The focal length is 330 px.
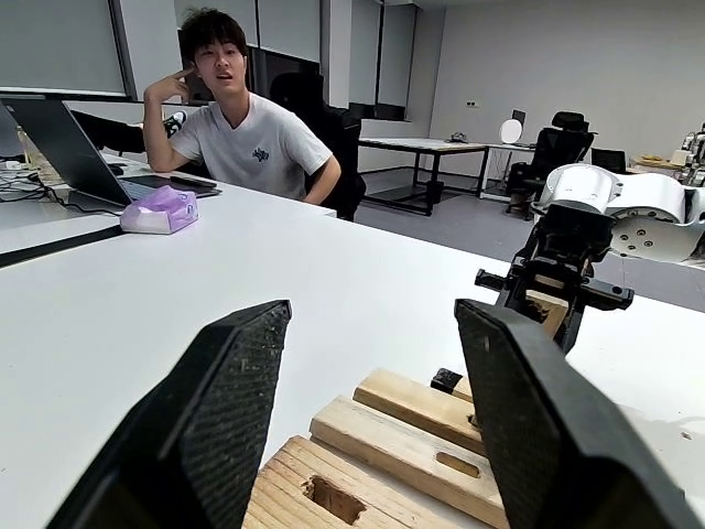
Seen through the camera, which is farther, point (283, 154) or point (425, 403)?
point (283, 154)

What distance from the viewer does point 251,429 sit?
0.240 ft

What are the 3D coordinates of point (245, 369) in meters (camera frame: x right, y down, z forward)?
(-0.025, 0.018, 0.071)

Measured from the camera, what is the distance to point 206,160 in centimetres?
113.4

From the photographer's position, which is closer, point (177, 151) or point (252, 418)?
point (252, 418)

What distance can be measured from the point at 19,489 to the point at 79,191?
2.751ft

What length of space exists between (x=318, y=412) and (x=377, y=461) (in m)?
0.055

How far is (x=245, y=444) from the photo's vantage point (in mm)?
70

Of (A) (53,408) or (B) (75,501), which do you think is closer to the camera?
(B) (75,501)

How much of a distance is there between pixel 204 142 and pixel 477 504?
1246 mm

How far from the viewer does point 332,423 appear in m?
0.244

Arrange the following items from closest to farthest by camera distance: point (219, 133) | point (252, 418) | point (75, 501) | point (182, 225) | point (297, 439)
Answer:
point (75, 501), point (252, 418), point (297, 439), point (182, 225), point (219, 133)

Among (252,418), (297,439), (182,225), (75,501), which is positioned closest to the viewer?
(75,501)

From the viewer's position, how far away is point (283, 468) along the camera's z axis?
206mm

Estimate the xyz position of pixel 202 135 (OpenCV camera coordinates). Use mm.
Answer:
(-531, -499, 1108)

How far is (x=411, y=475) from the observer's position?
0.220m

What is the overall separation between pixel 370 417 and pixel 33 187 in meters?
1.071

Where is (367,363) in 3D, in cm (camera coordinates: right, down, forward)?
(0.5, 7.9, 33.8)

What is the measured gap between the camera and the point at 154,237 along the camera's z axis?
608 millimetres

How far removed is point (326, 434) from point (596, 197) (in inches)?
11.29

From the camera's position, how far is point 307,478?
203 mm

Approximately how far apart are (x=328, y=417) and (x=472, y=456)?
0.342 feet

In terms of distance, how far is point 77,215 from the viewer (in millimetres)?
665
